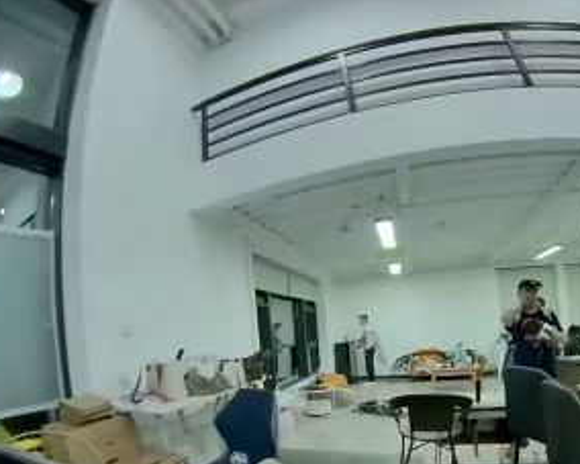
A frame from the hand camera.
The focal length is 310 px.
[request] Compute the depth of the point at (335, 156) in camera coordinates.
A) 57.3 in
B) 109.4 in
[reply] B
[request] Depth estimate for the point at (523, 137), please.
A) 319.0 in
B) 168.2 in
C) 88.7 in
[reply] C
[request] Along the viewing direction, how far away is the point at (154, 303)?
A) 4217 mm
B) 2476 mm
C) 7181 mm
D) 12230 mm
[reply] B
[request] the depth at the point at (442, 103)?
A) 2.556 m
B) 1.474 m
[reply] A
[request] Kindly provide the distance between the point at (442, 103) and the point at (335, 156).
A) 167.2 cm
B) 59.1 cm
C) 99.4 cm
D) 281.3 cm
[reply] C
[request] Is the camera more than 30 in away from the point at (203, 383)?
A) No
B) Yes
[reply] B
